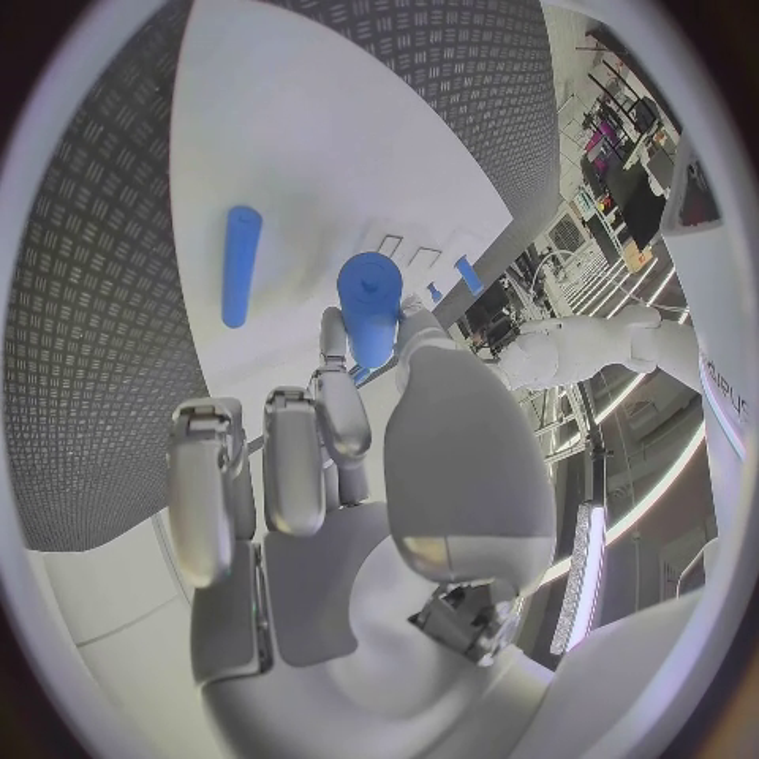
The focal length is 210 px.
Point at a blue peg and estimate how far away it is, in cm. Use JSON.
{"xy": [241, 263], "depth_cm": 7.4}
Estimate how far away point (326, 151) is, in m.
0.072
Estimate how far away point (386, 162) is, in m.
0.093
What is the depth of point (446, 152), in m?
0.106
